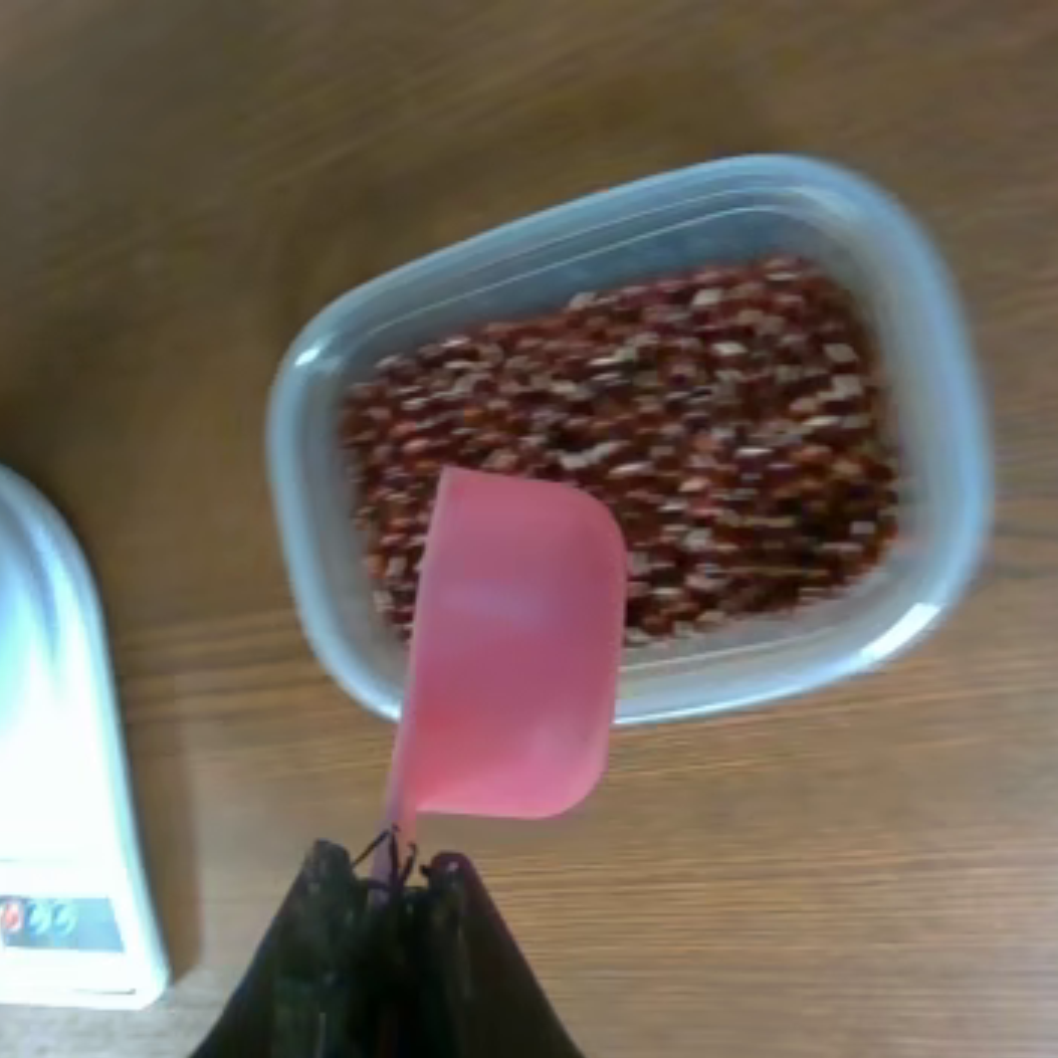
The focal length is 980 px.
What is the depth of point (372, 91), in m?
0.33
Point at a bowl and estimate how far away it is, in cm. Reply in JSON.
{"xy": [721, 212], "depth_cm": 22.1}
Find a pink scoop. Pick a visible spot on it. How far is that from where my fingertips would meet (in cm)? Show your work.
Where the fingertips would meet: pixel (405, 901), depth: about 9.5 cm
Pink scoop: pixel (519, 598), depth: about 11.3 cm
Forward = object depth - fingertip depth = 11.3 - 9.5 = 1.8 cm
Right of the fingertips: about 1.3 cm
Down from the fingertips: about -2.8 cm
Distance = sqrt(forward^2 + right^2 + down^2) = sqrt(1.8^2 + 1.3^2 + (-2.8)^2) = 3.6 cm
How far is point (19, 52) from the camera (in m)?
0.39
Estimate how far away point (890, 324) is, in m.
0.21
